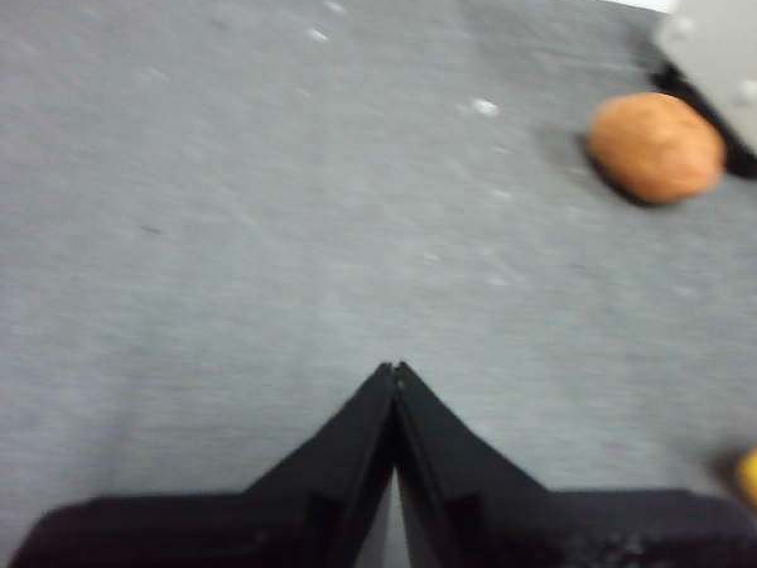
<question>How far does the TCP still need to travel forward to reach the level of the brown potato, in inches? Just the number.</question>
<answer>9.7</answer>
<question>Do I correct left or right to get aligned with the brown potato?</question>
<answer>right</answer>
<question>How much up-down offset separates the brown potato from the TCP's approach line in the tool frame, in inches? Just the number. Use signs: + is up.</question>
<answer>0.7</answer>
